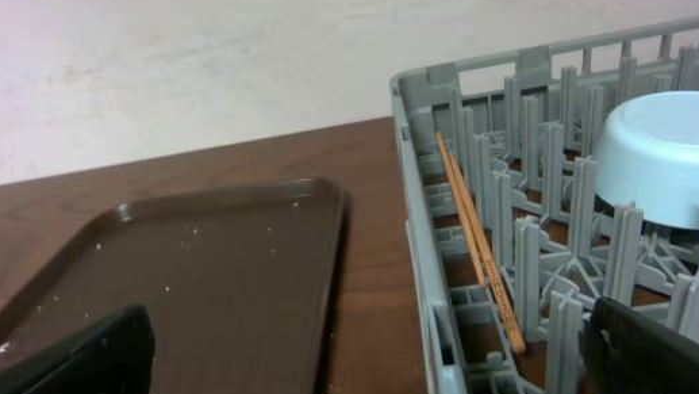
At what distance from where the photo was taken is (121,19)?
56.0 cm

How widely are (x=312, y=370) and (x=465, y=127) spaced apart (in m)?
0.257

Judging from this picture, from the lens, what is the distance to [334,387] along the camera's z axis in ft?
0.914

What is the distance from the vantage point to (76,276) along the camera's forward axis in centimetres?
43.6

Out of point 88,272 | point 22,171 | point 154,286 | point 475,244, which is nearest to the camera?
point 475,244

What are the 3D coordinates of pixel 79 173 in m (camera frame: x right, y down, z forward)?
(-0.409, -0.035, 0.670)

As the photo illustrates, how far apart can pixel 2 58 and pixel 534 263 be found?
711 millimetres

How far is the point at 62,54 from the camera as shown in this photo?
587 millimetres

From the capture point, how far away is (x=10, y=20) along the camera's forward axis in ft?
1.867

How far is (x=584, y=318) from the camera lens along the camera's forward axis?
17.5cm

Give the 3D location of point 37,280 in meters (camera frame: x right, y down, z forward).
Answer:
(-0.297, 0.080, 0.426)

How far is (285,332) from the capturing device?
12.74 inches

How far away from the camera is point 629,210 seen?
8.77 inches

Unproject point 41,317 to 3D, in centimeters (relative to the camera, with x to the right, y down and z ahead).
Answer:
(-27.1, 10.6, 39.5)

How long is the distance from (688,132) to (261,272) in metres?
0.326

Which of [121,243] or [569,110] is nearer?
[569,110]

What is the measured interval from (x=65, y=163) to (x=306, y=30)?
1.403 feet

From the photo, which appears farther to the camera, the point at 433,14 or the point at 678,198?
the point at 433,14

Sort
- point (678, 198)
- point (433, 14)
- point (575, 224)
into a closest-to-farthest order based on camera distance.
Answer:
point (678, 198) < point (575, 224) < point (433, 14)

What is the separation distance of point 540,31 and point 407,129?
1.073ft

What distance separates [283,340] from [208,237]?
0.552ft

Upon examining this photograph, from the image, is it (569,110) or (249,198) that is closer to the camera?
(569,110)

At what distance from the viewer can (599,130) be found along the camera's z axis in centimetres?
40.1
